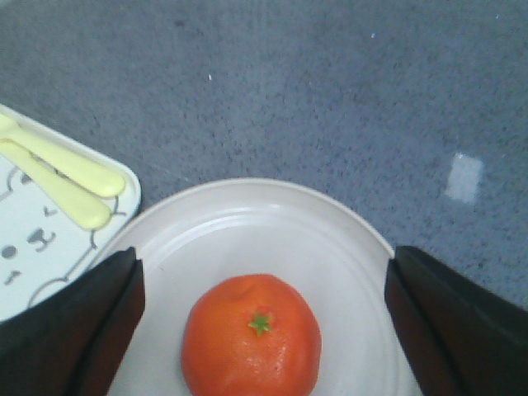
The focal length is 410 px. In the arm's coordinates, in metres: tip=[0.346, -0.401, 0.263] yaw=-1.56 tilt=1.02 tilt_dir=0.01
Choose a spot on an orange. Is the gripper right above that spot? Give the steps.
Orange: at (252, 344)
Where the gripper would land: (253, 372)
Offset right in the picture ≈ -0.001 m
Offset up in the picture ≈ 0.011 m
Picture right, in the arm's axes = (cos(yaw), sin(yaw)) = (cos(-1.56), sin(-1.56)) = (0.011, -1.000)
Picture up, in the arm's axes = (-sin(yaw), cos(yaw)) = (1.000, 0.011)
Move = offset right × picture right + offset up × picture up = -0.001 × (0.011, -1.000) + 0.011 × (1.000, 0.011) = (0.011, 0.001) m
New position = tip + move = (0.346, -0.401) + (0.011, 0.001) = (0.357, -0.400) m
Length of the move = √(0.011² + 0.001²) = 0.011 m
Lined up (within 0.02 m)? 0.011 < 0.02, so yes
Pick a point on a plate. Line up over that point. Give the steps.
Plate: at (217, 231)
Where the gripper would land: (253, 372)
Offset right in the picture ≈ -0.026 m
Offset up in the picture ≈ 0.095 m
Picture right, in the arm's axes = (cos(yaw), sin(yaw)) = (cos(-1.56), sin(-1.56)) = (0.011, -1.000)
Picture up, in the arm's axes = (-sin(yaw), cos(yaw)) = (1.000, 0.011)
Move = offset right × picture right + offset up × picture up = -0.026 × (0.011, -1.000) + 0.095 × (1.000, 0.011) = (0.095, 0.027) m
New position = tip + move = (0.346, -0.401) + (0.095, 0.027) = (0.441, -0.374) m
Length of the move = √(0.095² + 0.027²) = 0.099 m
Lined up before the move (within 0.02 m)? 0.099 ≥ 0.02, so no
